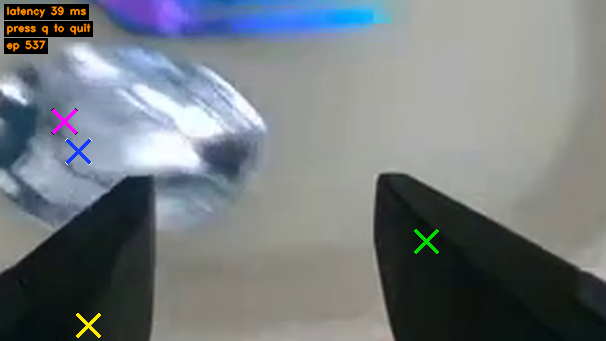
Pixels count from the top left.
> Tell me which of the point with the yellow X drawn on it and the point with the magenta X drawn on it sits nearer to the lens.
The point with the yellow X drawn on it.
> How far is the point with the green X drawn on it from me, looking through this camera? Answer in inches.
Roughly 3.5 inches.
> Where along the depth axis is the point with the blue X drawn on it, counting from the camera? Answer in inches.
Roughly 6.6 inches.
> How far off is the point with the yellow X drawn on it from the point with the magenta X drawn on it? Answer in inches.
Roughly 4.3 inches.
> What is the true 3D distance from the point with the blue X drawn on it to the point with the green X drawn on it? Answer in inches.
Roughly 4.0 inches.
